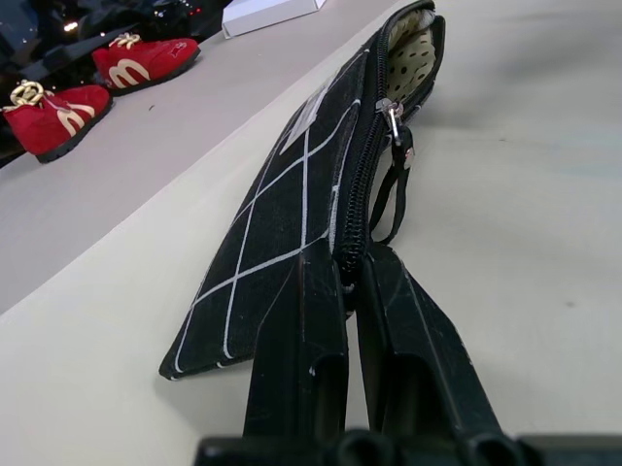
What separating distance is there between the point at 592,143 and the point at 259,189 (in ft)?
0.534

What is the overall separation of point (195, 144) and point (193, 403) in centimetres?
26.2

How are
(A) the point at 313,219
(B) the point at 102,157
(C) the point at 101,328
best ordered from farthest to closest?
(B) the point at 102,157 → (C) the point at 101,328 → (A) the point at 313,219

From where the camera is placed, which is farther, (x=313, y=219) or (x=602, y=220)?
(x=602, y=220)

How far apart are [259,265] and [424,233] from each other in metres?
0.080

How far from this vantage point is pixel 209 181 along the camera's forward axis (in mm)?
295

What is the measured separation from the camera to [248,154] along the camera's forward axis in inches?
12.02

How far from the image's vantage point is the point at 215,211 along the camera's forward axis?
26.1cm

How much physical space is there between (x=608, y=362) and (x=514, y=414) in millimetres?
33

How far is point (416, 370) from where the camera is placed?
6.3 cm

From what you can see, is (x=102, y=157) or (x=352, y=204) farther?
(x=102, y=157)

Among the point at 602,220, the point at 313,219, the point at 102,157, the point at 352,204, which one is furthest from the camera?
the point at 102,157

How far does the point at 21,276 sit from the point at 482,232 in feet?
1.063

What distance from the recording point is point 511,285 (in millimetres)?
144

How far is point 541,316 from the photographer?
13.3 cm

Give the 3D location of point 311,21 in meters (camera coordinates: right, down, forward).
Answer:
(0.004, -0.303, 0.539)

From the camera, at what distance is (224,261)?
166mm

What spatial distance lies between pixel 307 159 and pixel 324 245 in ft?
0.217

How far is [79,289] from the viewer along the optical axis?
0.250 meters

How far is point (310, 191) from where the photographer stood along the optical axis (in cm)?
13.4

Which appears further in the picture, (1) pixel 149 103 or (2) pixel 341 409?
(1) pixel 149 103

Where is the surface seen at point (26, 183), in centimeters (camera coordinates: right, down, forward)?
(-34.0, -6.2, 45.8)

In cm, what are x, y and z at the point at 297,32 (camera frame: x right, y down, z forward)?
(-1.5, -27.7, 52.1)
